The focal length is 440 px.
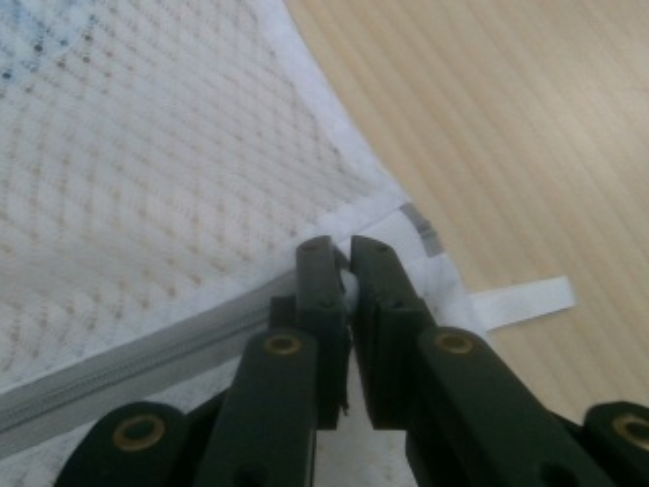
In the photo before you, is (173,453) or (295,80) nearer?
(173,453)

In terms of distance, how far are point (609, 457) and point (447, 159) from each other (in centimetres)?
11.2

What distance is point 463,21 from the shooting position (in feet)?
0.56

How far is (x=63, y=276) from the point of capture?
0.12 m

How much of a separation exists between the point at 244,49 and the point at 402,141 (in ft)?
0.20

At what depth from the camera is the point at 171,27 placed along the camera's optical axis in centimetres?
14.1

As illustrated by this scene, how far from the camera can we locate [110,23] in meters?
0.13

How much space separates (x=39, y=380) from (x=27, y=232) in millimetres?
47

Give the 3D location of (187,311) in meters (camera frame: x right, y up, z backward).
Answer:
(-0.032, -0.016, -0.100)

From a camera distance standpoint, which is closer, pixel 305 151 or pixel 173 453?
pixel 173 453

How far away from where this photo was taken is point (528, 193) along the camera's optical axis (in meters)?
0.16

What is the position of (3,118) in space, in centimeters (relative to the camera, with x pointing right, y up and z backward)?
(-9.4, 3.6, -12.2)

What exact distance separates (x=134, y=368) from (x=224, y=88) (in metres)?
0.09

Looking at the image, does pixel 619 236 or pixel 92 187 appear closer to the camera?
pixel 92 187

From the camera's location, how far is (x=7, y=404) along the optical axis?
86mm

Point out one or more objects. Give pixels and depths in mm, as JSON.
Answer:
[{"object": "white tag", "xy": [524, 299], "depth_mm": 144}]

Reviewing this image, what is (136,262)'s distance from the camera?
12.1cm

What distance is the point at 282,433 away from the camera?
5.2 centimetres
